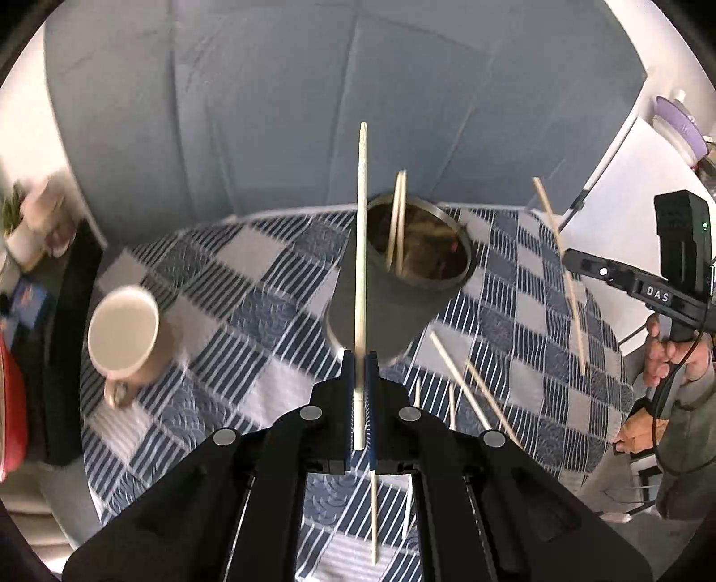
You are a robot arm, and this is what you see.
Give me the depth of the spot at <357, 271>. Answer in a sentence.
In this image, the depth of the spot at <357, 271> is roughly 0.142 m.
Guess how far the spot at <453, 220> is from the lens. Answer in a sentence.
The range from the camera to the spot at <453, 220> is 0.243 m.
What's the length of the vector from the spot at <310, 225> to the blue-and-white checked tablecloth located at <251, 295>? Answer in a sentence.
The real-world distance between the spot at <310, 225> and the blue-and-white checked tablecloth located at <251, 295> is approximately 0.152 m.
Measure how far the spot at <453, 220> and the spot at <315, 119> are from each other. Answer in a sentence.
Going straight from the spot at <453, 220> to the spot at <315, 119> covers 0.216 m.
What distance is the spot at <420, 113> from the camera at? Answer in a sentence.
The camera is separated from the spot at <420, 113> by 0.329 m.
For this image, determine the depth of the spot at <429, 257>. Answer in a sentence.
From where the picture was taken, the spot at <429, 257> is about 0.271 m away.
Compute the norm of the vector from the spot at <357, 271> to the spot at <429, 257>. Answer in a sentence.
The distance from the spot at <357, 271> to the spot at <429, 257> is 0.150 m.
